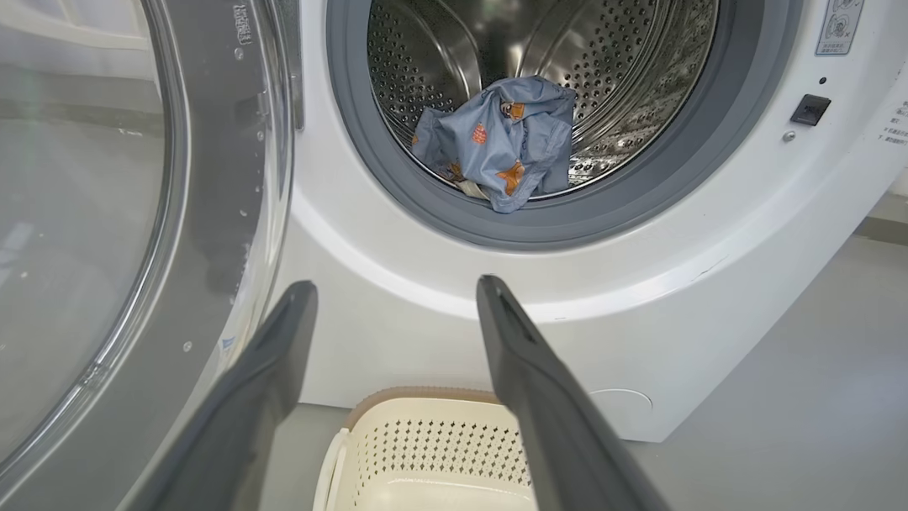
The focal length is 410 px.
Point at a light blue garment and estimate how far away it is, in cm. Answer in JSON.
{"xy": [508, 129], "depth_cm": 40.1}
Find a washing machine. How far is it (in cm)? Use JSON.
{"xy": [231, 123], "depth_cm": 23.9}
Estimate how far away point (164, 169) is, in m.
0.199
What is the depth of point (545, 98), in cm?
41.0
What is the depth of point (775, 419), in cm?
57.7
